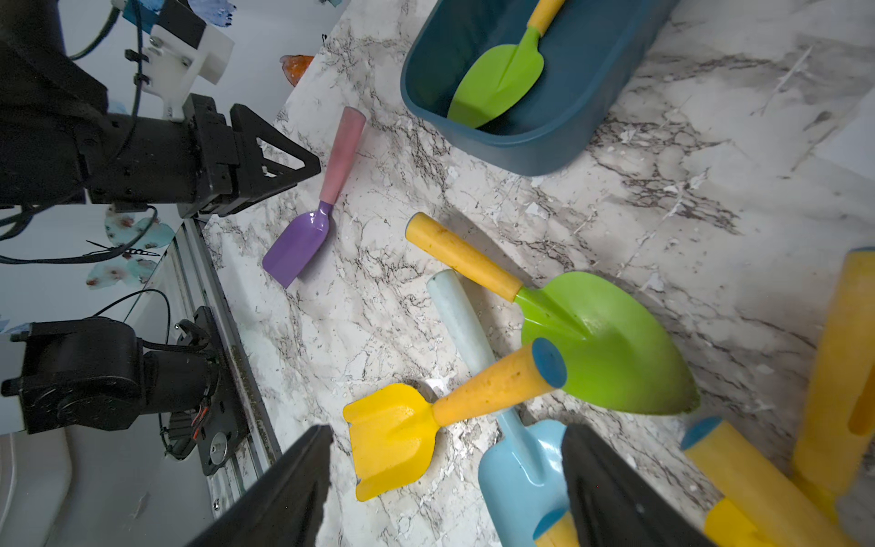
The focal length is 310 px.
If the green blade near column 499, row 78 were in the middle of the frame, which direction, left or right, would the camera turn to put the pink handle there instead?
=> left
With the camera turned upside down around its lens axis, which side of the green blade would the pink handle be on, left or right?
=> right
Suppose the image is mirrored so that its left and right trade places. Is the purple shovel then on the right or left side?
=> right
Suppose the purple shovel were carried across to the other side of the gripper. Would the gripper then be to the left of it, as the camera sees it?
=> yes
